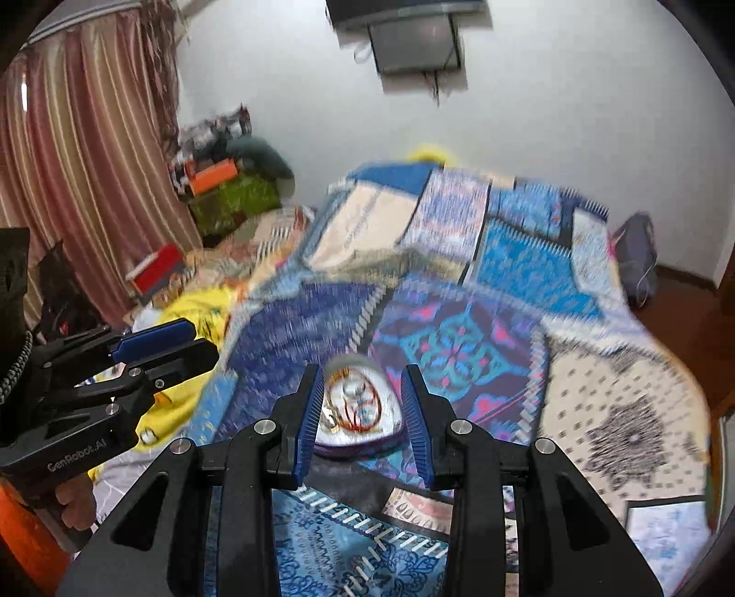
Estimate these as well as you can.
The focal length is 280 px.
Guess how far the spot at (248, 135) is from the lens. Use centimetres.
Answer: 150.0
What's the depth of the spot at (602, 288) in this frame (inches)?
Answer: 16.9
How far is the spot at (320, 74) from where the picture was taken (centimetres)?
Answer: 115.0
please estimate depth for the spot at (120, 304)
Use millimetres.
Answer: 1299
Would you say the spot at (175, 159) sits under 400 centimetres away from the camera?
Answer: Yep
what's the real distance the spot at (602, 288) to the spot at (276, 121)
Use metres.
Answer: 1.798
